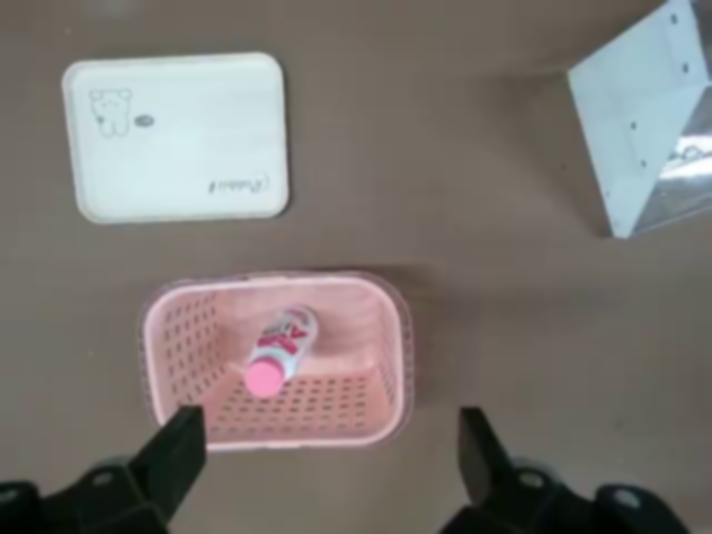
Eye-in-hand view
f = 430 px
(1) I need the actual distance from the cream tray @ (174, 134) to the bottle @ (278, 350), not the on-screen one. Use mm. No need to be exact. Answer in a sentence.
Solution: The direct distance between the cream tray @ (174, 134) and the bottle @ (278, 350) works out to 357 millimetres.
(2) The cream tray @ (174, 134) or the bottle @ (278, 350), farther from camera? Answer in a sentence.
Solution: For the cream tray @ (174, 134) versus the bottle @ (278, 350), the deeper object is the cream tray.
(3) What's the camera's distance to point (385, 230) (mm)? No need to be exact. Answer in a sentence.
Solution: Measured from the camera, point (385, 230) is 617 millimetres away.
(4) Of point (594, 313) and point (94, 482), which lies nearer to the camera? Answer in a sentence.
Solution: In this photo, of point (594, 313) and point (94, 482), the one closer to the camera is point (94, 482).
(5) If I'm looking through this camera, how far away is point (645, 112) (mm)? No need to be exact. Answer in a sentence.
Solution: From where the picture was taken, point (645, 112) is about 459 millimetres away.
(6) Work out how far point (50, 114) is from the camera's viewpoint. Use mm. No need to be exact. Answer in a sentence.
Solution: From the look of it, point (50, 114) is 608 millimetres from the camera.
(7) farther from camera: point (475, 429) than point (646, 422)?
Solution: no
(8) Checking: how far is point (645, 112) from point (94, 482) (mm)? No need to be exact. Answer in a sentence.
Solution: Measured point to point, point (645, 112) and point (94, 482) are 561 millimetres apart.
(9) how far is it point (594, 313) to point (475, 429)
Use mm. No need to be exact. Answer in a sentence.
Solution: Between point (594, 313) and point (475, 429), the distance is 592 millimetres.
